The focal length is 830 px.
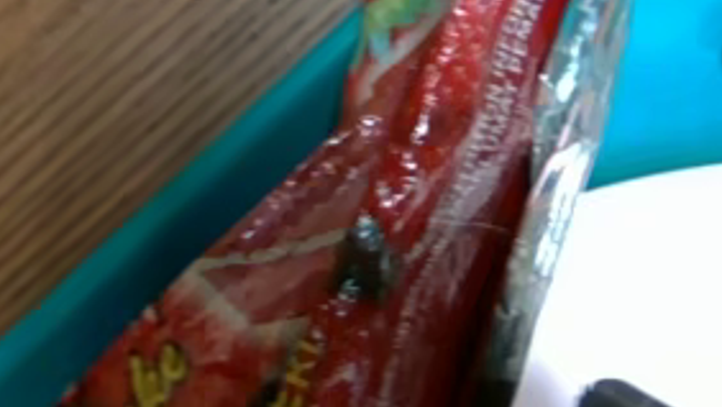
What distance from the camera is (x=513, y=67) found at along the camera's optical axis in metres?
0.08

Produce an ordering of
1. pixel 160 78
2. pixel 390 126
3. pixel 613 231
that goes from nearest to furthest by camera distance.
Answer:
pixel 390 126 < pixel 613 231 < pixel 160 78

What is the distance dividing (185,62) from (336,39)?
3.0 centimetres

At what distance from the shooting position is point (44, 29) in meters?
0.14

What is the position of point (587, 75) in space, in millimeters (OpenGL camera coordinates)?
(22, 13, -88)

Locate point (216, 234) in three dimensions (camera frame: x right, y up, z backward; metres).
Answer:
(-0.021, -0.004, -0.120)

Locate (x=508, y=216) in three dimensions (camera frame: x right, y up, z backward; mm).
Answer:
(15, -1, -91)

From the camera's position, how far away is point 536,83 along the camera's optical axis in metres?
0.09

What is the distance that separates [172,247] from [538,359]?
0.05m

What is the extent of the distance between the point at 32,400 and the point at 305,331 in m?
0.06

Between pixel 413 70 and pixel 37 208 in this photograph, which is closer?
pixel 413 70

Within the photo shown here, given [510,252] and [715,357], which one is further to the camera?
[715,357]

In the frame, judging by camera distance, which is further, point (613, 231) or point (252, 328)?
point (613, 231)

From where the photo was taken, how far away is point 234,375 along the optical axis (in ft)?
0.28

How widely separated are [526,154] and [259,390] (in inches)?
1.40

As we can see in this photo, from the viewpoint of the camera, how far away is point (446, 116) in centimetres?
8.0

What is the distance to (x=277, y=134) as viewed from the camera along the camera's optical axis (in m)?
0.12

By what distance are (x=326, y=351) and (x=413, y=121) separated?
24 millimetres

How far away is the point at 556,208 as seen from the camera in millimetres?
94

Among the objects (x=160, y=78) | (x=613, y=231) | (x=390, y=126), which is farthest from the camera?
(x=160, y=78)

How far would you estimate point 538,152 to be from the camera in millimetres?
89

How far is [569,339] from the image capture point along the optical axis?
0.12 m

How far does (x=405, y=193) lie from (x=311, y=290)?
1.4 centimetres
